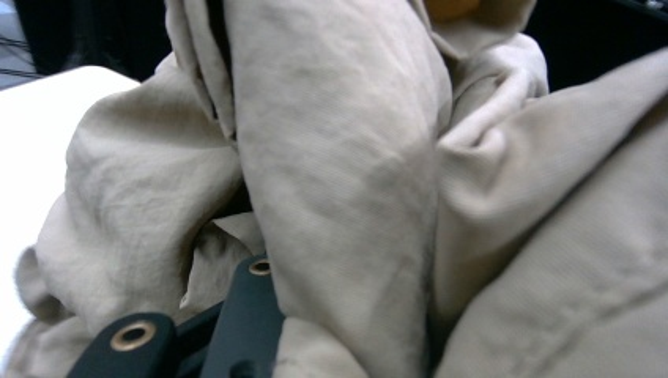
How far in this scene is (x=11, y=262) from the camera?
32.2 cm

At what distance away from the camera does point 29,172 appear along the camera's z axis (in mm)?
398

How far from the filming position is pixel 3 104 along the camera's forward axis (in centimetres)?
46.3

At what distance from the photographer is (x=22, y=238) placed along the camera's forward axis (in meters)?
0.340

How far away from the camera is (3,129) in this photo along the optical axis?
16.93 inches
